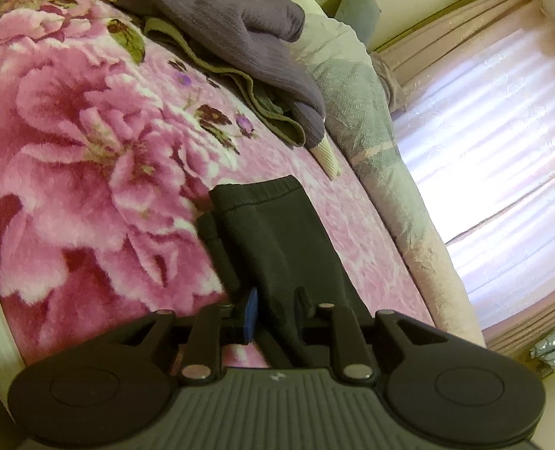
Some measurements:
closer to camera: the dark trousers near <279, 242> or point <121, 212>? point <121, 212>
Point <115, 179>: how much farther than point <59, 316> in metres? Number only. 0.052
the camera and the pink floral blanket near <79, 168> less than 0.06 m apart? no
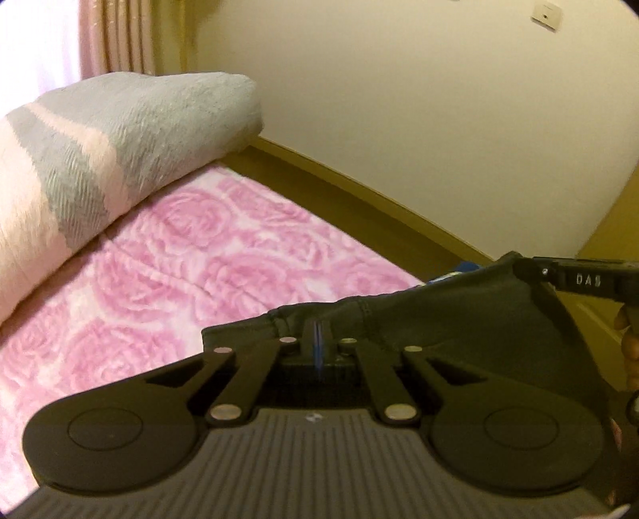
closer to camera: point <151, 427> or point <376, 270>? point <151, 427>
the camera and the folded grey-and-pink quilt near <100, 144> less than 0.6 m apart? yes
